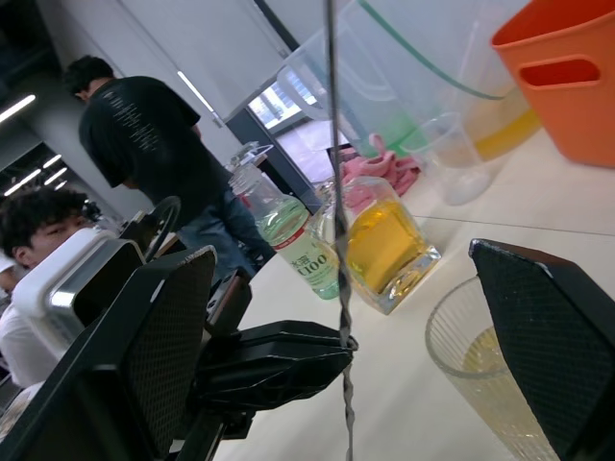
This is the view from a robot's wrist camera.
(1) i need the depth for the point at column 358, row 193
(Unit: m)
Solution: It's roughly 0.397 metres from the lens.
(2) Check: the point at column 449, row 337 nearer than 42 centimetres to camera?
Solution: yes
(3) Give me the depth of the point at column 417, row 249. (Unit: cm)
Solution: Its depth is about 40.4 centimetres.
